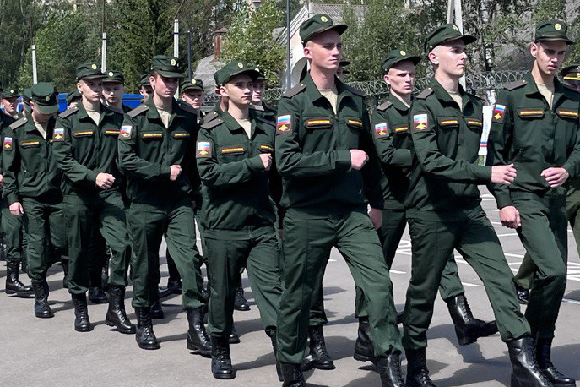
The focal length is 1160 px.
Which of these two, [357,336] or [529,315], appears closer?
[529,315]

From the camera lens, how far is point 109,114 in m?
9.34

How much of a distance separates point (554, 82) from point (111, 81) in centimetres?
401

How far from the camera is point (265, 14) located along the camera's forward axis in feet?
211

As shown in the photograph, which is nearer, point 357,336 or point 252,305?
point 357,336

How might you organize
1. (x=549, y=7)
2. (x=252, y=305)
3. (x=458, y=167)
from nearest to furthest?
(x=458, y=167), (x=252, y=305), (x=549, y=7)

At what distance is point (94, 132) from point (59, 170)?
1.36 ft

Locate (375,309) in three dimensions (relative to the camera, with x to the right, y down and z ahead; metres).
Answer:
(0.45, 0.61, 6.12)

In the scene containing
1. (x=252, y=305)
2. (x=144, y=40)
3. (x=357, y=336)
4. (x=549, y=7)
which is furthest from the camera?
(x=144, y=40)

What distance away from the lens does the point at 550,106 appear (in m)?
6.87

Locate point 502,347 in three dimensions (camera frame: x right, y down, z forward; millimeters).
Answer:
(1492, 1080, 8161)

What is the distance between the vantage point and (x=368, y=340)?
7.85 metres

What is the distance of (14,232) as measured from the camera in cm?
1103

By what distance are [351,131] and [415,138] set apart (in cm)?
36

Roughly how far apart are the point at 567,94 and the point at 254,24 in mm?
58143

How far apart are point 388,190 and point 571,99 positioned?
1.54 meters

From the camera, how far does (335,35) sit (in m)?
6.27

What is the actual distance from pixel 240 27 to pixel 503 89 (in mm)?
60181

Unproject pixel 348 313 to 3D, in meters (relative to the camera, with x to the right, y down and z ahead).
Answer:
(0.49, 1.01, 9.86)

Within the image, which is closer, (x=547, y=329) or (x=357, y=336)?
(x=547, y=329)

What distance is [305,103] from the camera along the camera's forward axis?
6307 millimetres

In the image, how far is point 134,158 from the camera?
27.2 ft

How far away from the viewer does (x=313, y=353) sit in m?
7.71
